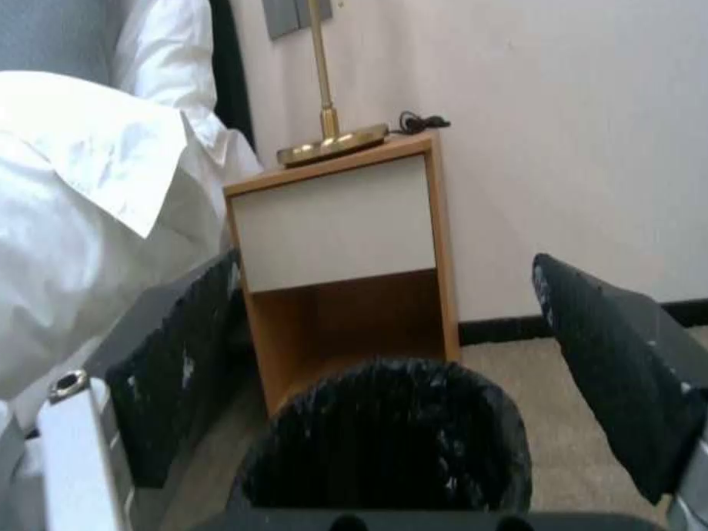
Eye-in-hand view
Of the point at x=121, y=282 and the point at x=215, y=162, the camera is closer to the point at x=121, y=282.
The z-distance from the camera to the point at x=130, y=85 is 77 centimetres.
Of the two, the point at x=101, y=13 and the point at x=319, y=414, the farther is the point at x=101, y=13.
